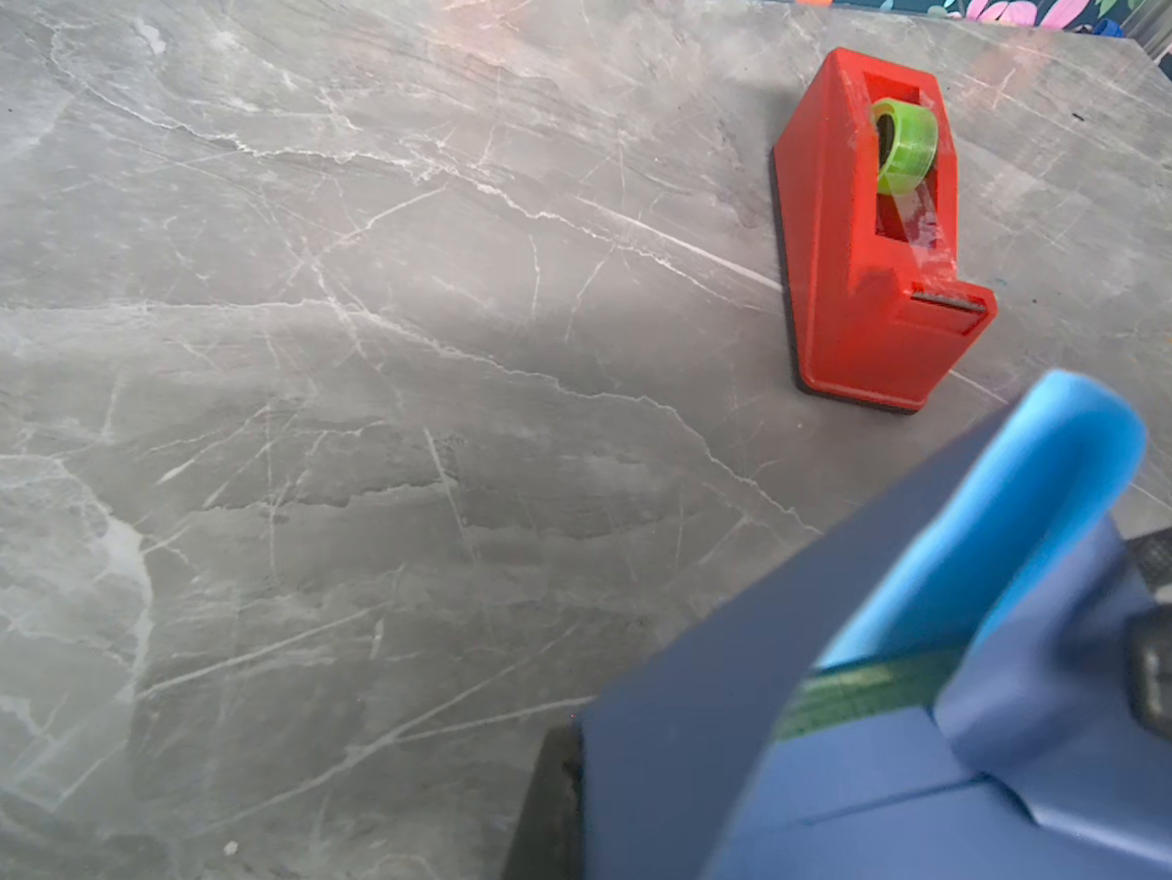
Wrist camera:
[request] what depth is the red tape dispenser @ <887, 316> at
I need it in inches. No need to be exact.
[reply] ~11 in
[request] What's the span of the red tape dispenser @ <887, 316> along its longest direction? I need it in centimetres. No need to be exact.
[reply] ~16 cm
